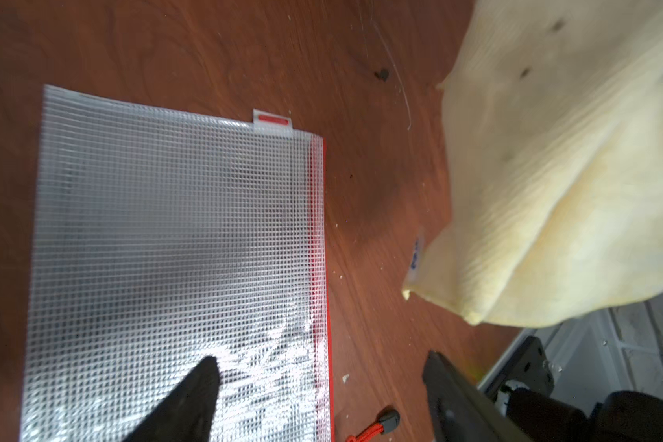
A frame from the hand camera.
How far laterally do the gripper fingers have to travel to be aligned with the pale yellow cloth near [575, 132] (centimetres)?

8.0 centimetres to the right to line up with the pale yellow cloth.

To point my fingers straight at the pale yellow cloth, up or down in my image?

Move up in the image.

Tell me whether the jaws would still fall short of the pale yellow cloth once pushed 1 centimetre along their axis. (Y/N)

Y

